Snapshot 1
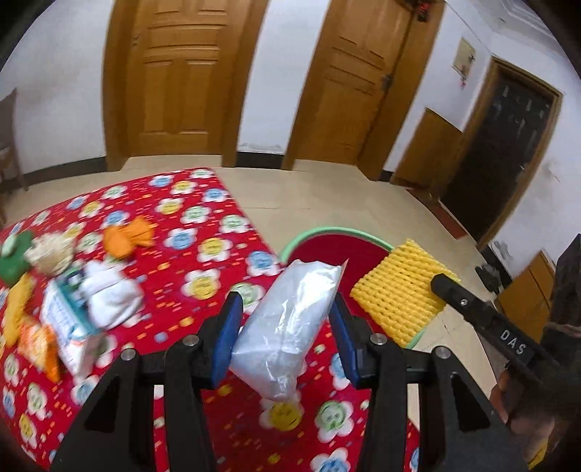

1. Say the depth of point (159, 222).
about 263 mm
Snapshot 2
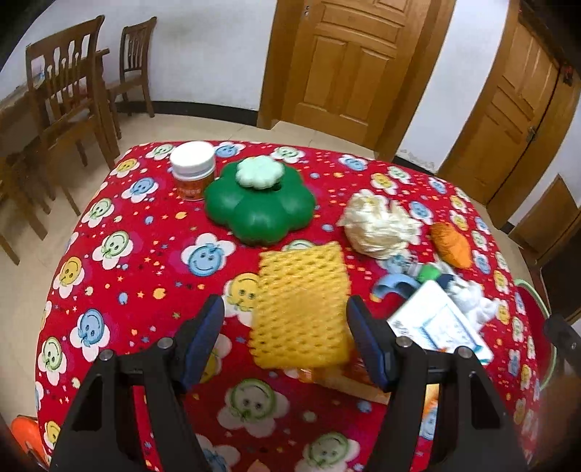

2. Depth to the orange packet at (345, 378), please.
about 106 mm
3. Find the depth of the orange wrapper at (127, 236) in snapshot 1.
about 208 mm
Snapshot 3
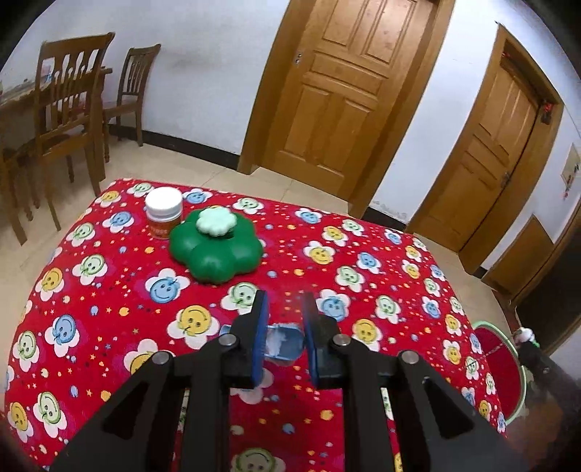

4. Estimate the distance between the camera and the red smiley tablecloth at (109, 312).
about 133 mm
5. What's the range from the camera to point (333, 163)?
about 1599 mm
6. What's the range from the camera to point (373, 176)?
about 1388 mm
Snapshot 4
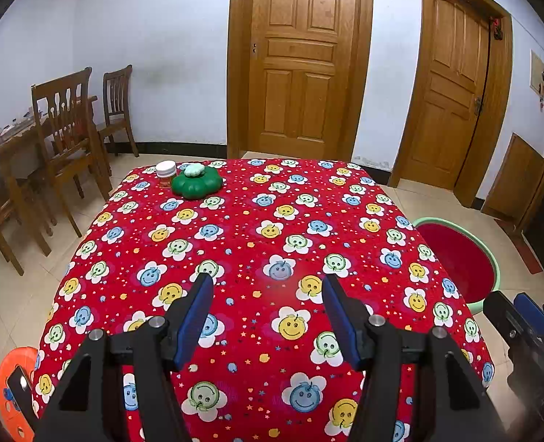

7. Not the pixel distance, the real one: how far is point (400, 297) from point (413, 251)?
about 97 mm
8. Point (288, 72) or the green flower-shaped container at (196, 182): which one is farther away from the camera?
point (288, 72)
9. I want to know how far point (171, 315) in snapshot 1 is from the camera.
about 183 mm
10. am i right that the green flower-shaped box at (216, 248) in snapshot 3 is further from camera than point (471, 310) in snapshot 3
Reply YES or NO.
NO
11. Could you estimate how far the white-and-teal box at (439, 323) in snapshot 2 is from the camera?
about 119 mm
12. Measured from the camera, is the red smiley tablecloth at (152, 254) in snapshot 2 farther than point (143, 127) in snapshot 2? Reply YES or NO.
NO
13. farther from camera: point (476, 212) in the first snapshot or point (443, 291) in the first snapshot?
point (476, 212) in the first snapshot
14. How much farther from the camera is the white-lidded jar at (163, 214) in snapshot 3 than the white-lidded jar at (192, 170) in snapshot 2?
27 mm
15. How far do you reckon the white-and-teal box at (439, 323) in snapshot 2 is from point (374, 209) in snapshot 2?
about 100 mm
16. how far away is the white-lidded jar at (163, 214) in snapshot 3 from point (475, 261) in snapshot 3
about 2341 mm
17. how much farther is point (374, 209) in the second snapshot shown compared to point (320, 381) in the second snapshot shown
about 54 mm
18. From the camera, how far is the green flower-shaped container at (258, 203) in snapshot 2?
about 168 mm
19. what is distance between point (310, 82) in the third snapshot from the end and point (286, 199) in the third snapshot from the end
about 1552 mm
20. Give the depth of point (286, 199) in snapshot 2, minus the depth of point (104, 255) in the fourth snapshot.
-75 mm
